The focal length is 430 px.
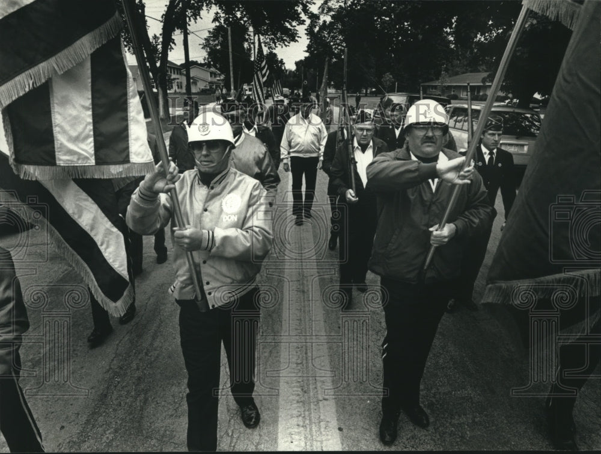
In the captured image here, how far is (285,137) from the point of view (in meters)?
7.63

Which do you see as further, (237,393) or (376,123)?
(376,123)

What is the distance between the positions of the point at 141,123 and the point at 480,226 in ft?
7.12

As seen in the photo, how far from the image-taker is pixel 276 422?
2955 millimetres

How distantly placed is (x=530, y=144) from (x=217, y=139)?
28.4 feet

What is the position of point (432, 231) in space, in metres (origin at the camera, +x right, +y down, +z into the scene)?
(0.78, 0.03, 2.56)

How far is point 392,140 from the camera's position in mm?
7145

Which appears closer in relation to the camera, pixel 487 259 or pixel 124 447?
pixel 124 447

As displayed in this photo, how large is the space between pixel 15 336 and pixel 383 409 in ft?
7.25

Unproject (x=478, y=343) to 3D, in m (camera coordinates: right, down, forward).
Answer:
(1.65, 1.08, 4.01)

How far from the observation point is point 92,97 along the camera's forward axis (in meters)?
2.50

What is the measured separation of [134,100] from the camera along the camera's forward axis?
8.50 feet

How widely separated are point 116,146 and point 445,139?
3259mm

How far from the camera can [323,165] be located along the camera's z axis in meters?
5.74

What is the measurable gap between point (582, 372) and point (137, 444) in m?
2.80

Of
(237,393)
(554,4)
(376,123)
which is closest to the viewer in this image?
(554,4)

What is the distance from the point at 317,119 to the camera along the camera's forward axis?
8.02 meters

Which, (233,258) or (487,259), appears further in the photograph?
(487,259)

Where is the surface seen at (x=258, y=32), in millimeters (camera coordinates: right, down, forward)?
(-1090, -5059, 11273)

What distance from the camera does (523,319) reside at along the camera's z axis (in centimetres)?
211

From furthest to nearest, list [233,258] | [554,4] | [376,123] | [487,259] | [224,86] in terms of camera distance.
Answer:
1. [224,86]
2. [376,123]
3. [487,259]
4. [233,258]
5. [554,4]

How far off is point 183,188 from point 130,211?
35 centimetres

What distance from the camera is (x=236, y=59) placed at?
61.4 feet
